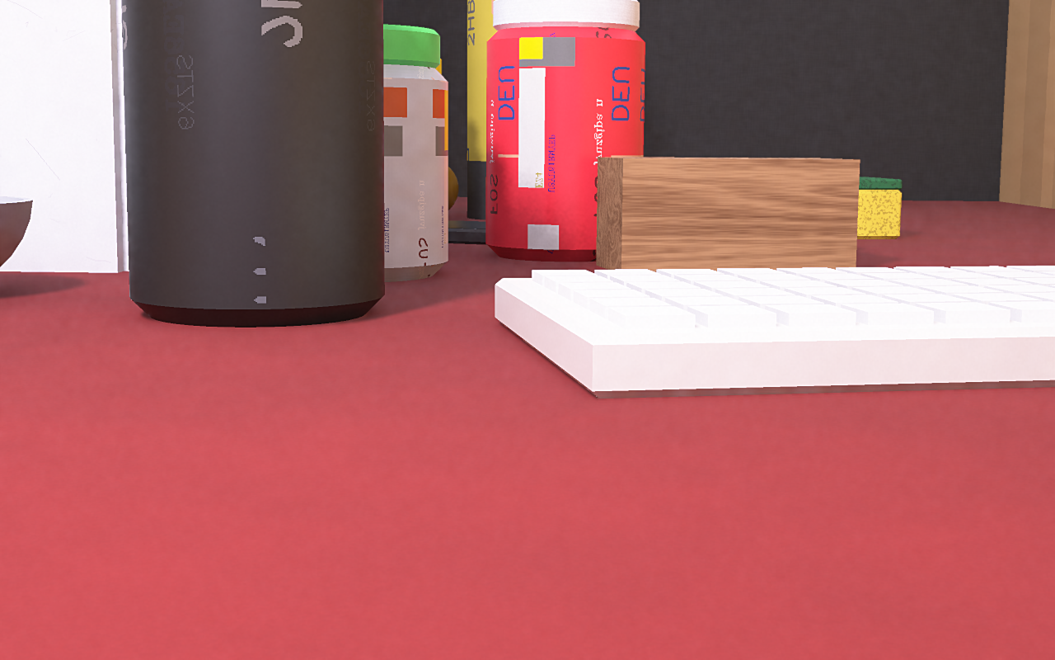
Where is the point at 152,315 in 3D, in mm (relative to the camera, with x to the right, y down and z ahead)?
(-113, -4, 436)

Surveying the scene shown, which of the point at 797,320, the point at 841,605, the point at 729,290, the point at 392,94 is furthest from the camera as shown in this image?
the point at 392,94

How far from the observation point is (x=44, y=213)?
23.11 inches

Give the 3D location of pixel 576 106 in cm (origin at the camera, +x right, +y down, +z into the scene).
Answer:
(2.2, -9.9, 64.3)

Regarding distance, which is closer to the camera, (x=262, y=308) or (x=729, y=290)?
(x=729, y=290)

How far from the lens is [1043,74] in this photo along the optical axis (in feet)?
4.116

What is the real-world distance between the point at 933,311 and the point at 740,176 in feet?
0.915

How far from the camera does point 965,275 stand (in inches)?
16.52

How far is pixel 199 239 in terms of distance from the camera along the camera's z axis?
1.362 feet

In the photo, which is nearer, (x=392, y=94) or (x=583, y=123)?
(x=392, y=94)

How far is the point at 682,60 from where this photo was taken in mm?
1356

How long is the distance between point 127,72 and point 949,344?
0.250m

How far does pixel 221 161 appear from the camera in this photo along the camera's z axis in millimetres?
411

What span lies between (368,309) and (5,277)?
0.635 feet

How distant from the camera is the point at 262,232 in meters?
0.415

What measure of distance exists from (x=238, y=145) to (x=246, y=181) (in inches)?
0.40

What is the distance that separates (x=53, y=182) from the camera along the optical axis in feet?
1.920
